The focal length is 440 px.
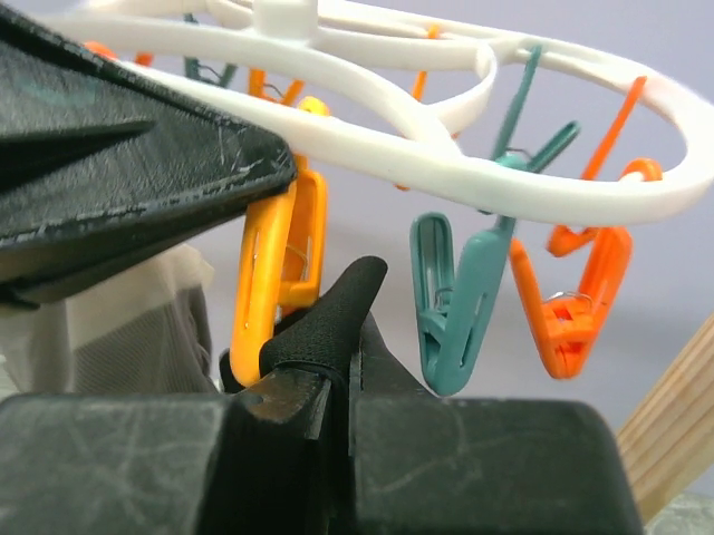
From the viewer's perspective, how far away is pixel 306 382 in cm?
8.5

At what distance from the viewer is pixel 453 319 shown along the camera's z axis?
0.431ft

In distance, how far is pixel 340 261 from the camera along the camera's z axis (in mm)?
485

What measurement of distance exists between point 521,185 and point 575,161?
1.088ft

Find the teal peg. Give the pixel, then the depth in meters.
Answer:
[456, 301], 0.130 meters

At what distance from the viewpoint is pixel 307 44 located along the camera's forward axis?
6.04 inches

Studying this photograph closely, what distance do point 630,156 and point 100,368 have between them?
0.42 metres

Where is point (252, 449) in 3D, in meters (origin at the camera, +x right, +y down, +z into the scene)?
(-0.011, 0.018, 0.042)

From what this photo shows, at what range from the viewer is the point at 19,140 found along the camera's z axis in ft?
0.30

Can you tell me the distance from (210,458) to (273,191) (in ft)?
0.29

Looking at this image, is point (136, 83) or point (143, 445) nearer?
point (143, 445)

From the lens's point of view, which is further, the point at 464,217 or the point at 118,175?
the point at 464,217

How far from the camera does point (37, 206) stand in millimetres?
88

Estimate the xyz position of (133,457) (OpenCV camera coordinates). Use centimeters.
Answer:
(-1.7, 1.4, 3.1)

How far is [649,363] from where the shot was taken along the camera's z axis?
49.0 cm

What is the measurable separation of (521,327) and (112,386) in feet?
1.37

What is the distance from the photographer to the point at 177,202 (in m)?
0.10

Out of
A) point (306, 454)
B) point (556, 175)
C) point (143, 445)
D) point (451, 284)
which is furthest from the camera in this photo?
point (556, 175)
